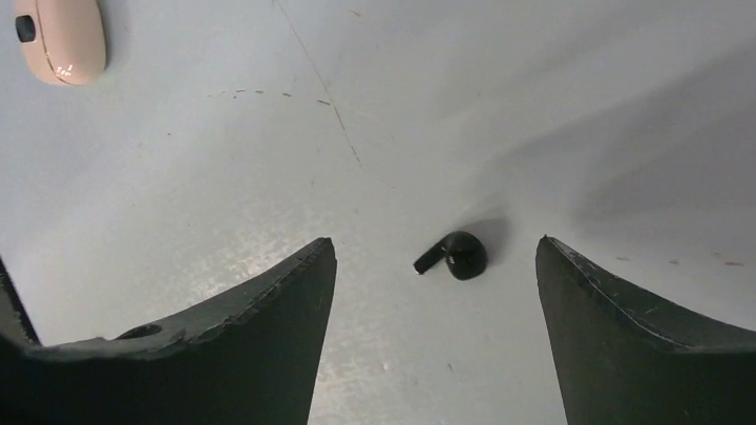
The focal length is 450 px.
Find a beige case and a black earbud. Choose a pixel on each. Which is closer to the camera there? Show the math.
Beige case: at (64, 52), depth ≈ 21.6 cm
Black earbud: at (460, 249), depth ≈ 16.9 cm
Depths: 16.9 < 21.6
Answer: black earbud
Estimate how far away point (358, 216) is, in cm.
19.0
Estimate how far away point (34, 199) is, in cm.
28.8
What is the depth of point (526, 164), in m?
0.157
